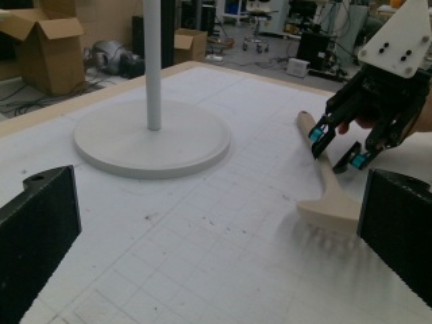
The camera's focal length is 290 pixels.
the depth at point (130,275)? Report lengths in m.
roughly 0.212 m

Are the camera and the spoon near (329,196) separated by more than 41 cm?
no

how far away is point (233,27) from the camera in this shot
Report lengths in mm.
roughly 4425 mm

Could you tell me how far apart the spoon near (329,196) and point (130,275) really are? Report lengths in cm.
roughly 21.1 cm

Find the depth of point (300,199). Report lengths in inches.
roughly 12.6 in

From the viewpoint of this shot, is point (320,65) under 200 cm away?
no

